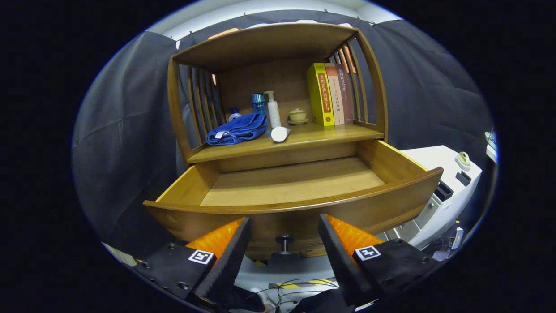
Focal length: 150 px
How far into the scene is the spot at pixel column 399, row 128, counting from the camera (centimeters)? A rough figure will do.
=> I'd estimate 86cm.
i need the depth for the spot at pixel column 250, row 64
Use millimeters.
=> I'd estimate 570mm.
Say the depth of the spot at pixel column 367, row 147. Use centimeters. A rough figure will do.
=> The camera is 38cm from the spot at pixel column 367, row 147.
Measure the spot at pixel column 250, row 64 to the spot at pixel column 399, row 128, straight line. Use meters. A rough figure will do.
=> Close to 1.17m.
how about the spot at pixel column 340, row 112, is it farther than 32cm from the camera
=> yes
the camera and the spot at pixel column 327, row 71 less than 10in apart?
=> no
